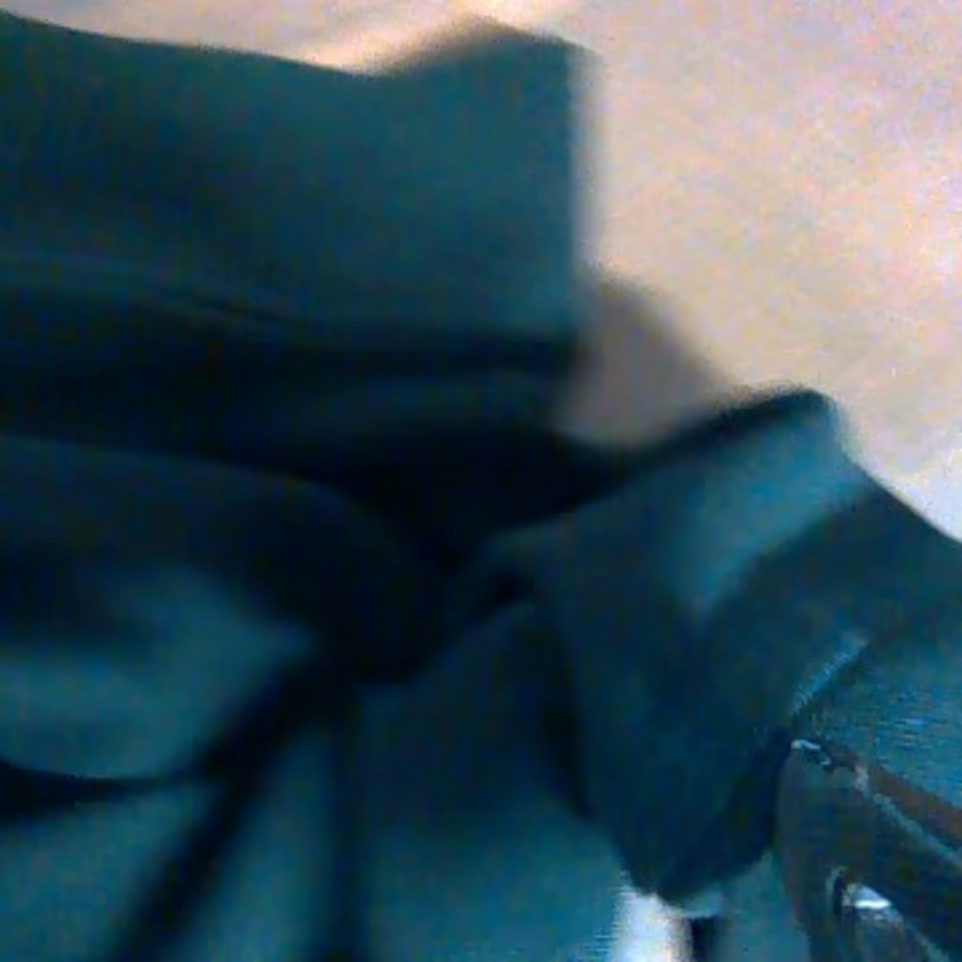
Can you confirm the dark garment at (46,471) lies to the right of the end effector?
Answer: No
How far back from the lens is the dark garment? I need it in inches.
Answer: 6.7 in, roughly.
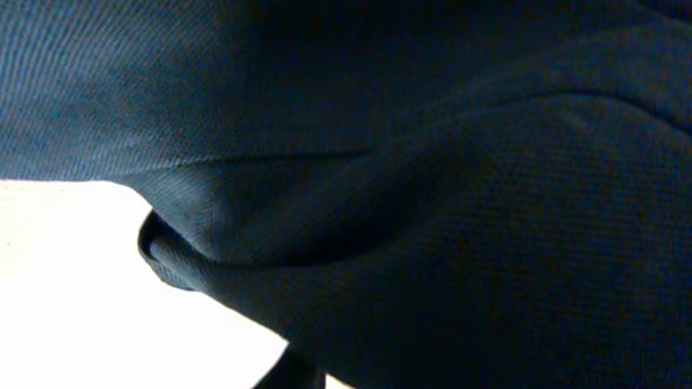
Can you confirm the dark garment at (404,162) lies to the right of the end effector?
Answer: Yes
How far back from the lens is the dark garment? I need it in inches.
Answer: 2.9 in, roughly.
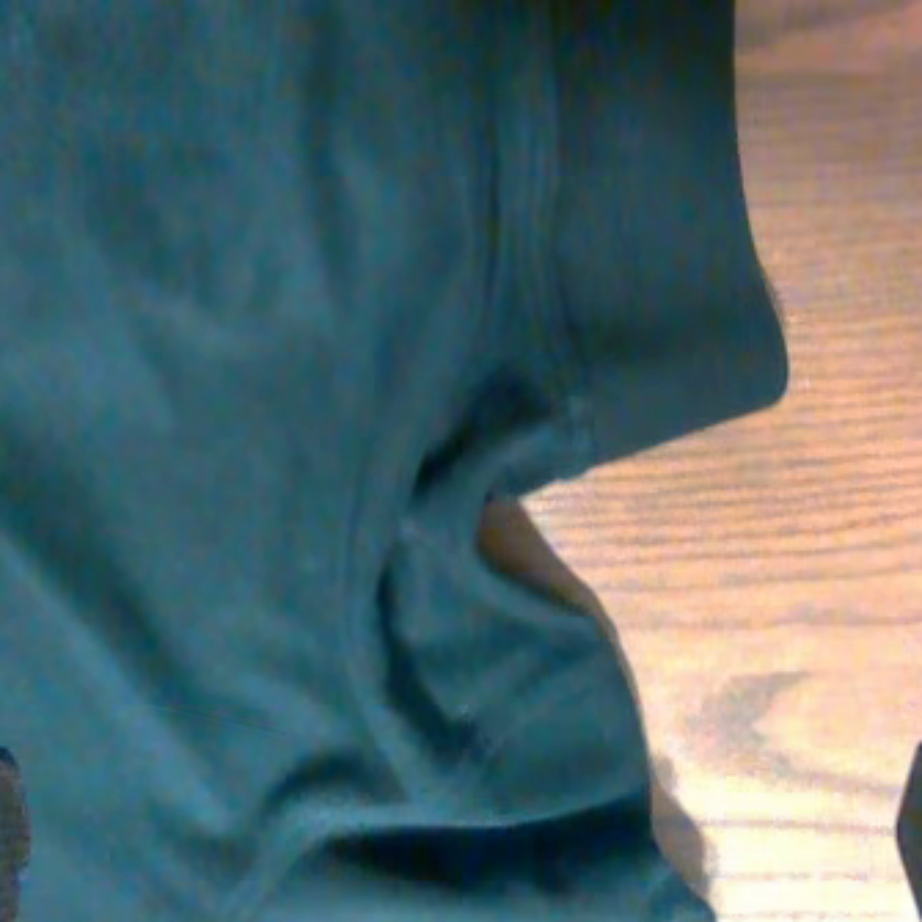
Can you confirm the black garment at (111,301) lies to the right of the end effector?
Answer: No
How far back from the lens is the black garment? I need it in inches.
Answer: 9.6 in, roughly.
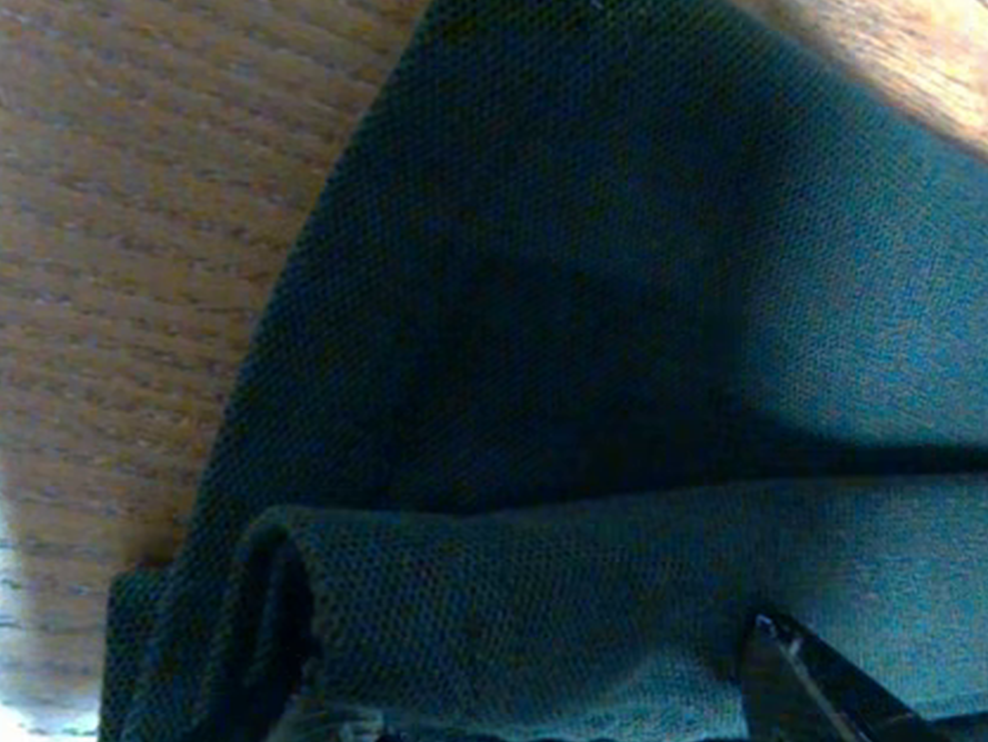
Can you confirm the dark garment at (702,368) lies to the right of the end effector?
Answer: Yes
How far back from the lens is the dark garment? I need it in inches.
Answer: 4.1 in, roughly.
